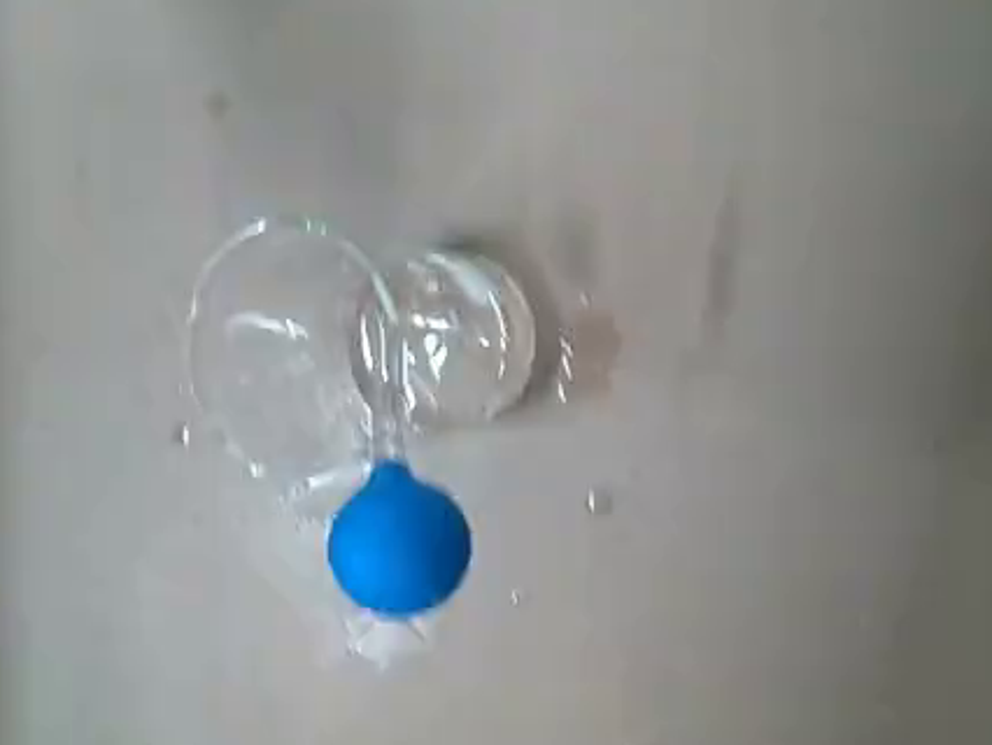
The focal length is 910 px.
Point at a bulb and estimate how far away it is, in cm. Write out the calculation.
Pixel: (399, 541)
Endpoints: (352, 602), (445, 491)
Size in pixels = √((445 - 352)² + (602 - 491)²) = 145 px
Real size ≈ 3.4 cm
Distance = focal length · real size / size in pixels = 910 · 3.4 / 145 = 21.3 cm
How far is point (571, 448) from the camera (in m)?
0.397
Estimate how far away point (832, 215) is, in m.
0.336
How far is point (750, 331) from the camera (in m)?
0.356
